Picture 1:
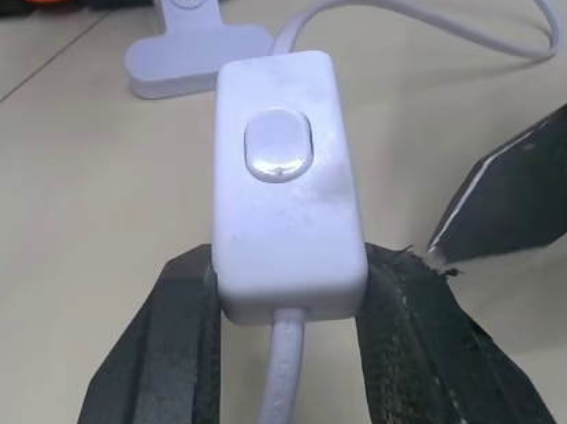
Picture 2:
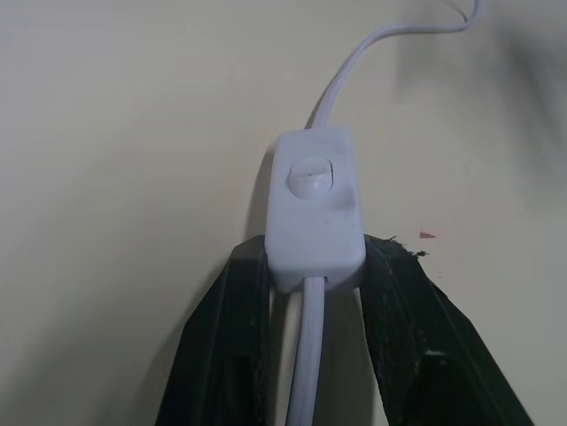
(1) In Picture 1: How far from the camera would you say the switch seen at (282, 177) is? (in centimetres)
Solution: The camera is separated from the switch seen at (282, 177) by 8.9 centimetres.
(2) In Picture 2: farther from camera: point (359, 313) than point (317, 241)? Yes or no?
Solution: Yes.
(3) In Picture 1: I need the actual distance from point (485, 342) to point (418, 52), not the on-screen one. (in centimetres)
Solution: Taking depth into account, point (485, 342) and point (418, 52) are 23.3 centimetres apart.
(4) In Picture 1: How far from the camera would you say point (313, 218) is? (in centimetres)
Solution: The distance between the camera and point (313, 218) comes out to 8.6 centimetres.
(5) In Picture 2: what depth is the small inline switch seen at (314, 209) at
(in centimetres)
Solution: The image puts the small inline switch seen at (314, 209) at a depth of 8.8 centimetres.
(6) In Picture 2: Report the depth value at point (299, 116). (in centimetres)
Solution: Point (299, 116) appears at a camera distance of 14.7 centimetres.
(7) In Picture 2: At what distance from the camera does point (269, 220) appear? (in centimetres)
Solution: The z-distance from the camera to point (269, 220) is 8.9 centimetres.
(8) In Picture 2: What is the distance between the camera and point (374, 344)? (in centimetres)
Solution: The camera is separated from point (374, 344) by 8.0 centimetres.
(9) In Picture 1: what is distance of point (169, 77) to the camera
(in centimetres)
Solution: The z-distance from the camera to point (169, 77) is 25.4 centimetres.
